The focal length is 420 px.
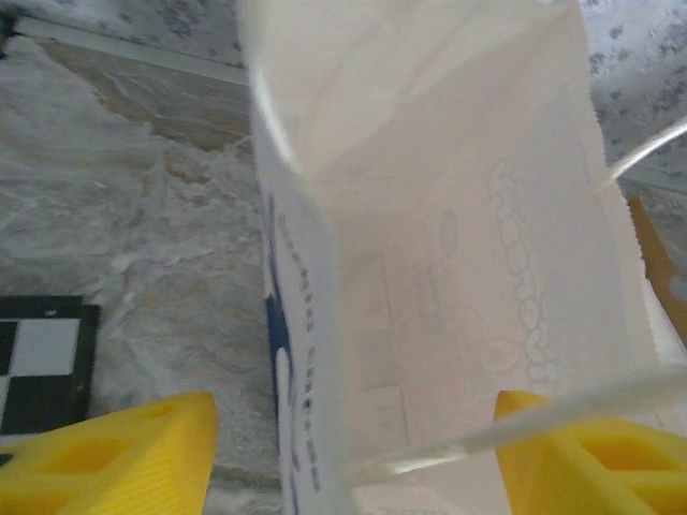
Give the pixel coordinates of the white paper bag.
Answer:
(451, 268)

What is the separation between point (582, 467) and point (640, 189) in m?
0.587

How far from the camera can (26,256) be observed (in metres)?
0.362

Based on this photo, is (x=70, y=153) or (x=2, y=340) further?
(x=70, y=153)

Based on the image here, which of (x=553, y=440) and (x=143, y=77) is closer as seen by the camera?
(x=553, y=440)

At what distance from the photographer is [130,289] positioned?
1.216 feet

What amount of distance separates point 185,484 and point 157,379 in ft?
1.020

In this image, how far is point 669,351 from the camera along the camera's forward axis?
0.422m

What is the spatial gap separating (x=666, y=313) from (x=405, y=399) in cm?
29.5

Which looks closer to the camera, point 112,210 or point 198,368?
point 198,368

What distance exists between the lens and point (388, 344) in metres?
0.395

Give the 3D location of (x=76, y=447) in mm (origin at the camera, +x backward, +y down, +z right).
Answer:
(-69, 32, -45)

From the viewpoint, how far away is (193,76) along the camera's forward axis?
1.469 feet

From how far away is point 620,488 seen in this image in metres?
0.055

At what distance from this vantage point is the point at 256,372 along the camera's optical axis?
0.370 meters

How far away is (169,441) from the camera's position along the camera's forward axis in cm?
7.1

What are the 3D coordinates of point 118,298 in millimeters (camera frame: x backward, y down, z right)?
(-366, 36, -202)

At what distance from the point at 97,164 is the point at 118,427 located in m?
0.400
